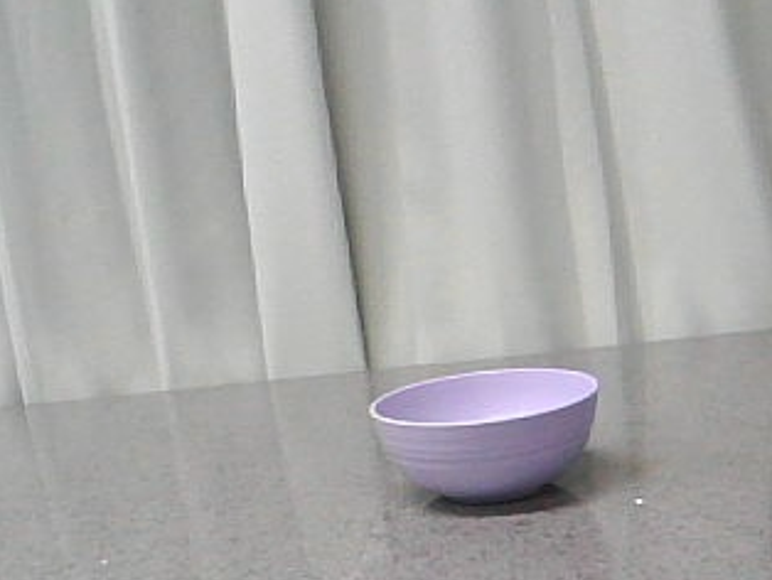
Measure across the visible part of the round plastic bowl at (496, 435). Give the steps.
Actual span ≈ 11.6 cm
Endpoints: (385, 446), (591, 426)
Span in the image = √((591 − 385)² + (446 − 426)²) = 207 px
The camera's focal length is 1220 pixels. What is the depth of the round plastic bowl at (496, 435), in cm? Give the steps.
Distance from the camera = focal length × actual span / span in the image = 1220 × 11.6 / 207 = 68.4 cm
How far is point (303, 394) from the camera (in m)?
1.067
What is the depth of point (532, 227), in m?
1.120
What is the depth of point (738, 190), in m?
1.100
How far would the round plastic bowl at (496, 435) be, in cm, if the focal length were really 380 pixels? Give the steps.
Distance from the camera = focal length × actual span / span in the image = 380 × 11.6 / 207 = 21.3 cm
